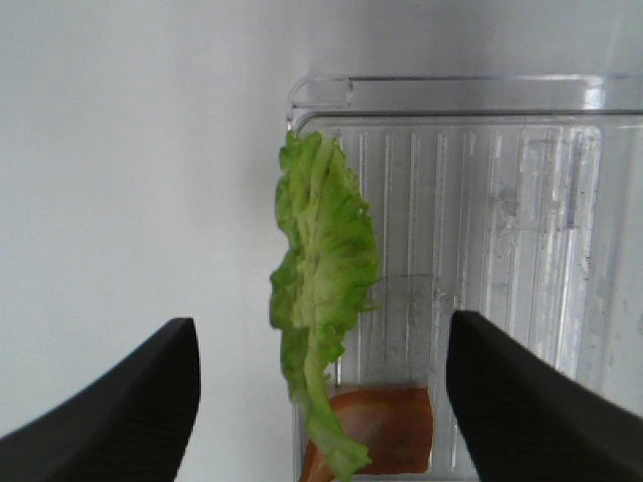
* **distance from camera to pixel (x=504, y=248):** 8.6 inches
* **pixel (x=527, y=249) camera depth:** 8.6 inches
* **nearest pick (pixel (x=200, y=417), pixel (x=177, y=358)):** Pixel (x=177, y=358)
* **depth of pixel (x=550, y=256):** 8.7 inches
